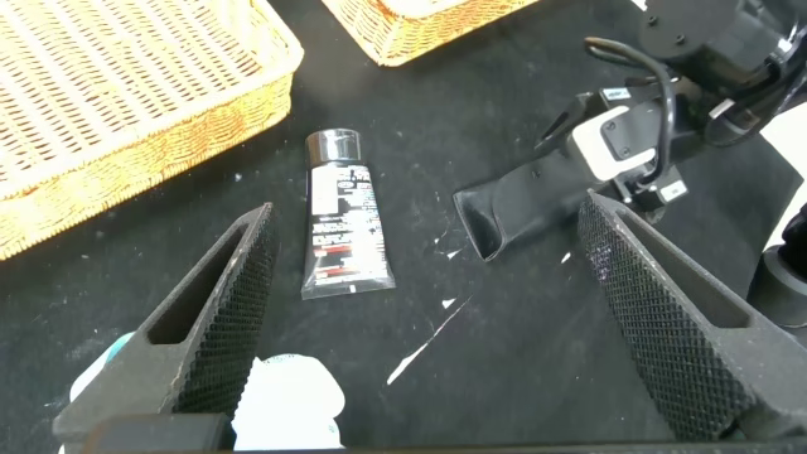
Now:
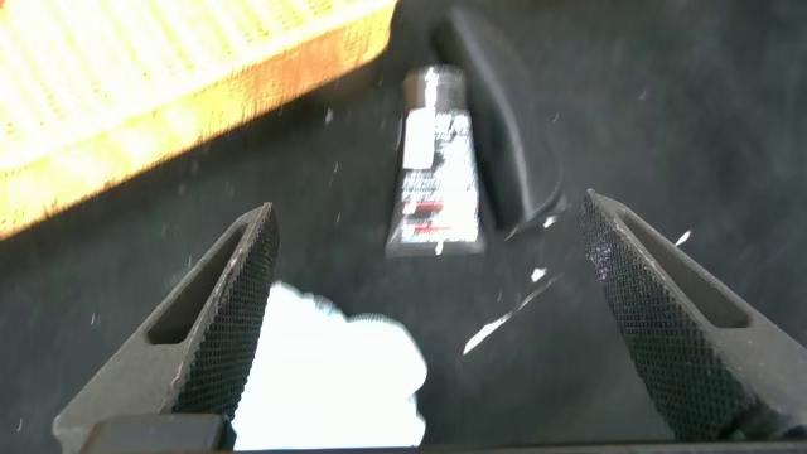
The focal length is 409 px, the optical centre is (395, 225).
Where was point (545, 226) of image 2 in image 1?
[449, 257]
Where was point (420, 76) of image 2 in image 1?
[321, 132]
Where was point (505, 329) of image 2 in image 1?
[423, 356]
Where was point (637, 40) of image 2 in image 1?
[505, 98]
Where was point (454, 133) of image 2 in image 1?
[356, 180]
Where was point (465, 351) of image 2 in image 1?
[389, 381]
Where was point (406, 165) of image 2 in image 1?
[315, 212]
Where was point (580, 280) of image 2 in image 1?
[485, 302]
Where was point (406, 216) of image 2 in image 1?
[319, 259]
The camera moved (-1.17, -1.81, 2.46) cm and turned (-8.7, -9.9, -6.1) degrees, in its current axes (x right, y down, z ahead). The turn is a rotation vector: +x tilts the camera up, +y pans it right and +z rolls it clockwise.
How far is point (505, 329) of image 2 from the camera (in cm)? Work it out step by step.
Match in image 1: (423, 356)
Lens distortion: small
Without the rotation = (423, 356) rotated by (8.7, 9.9, 6.1) degrees = (482, 298)
Disparity in y = 298 − 329 = -31 px
Pixels from centre = 298 − 225 = 73 px
Depth = (focal length × move down − pixels from centre × move ahead) / disparity = (409 × (-1.81) − 73 × 2.46) / (-31) = (-740.29 − 179.58) / (-31) = -919.87 / (-31) = 29.7 cm
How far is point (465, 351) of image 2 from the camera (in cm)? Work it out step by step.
Match in image 1: (389, 381)
Lens distortion: small
Without the rotation = (389, 381) rotated by (8.7, 9.9, 6.1) degrees = (446, 317)
Disparity in y = 317 − 351 = -34 px
Pixels from centre = 317 − 225 = 92 px
Depth = (focal length × move down − pixels from centre × move ahead) / disparity = (409 × (-1.81) − 92 × 2.46) / (-34) = (-740.29 − 226.32) / (-34) = -966.61 / (-34) = 28.4 cm
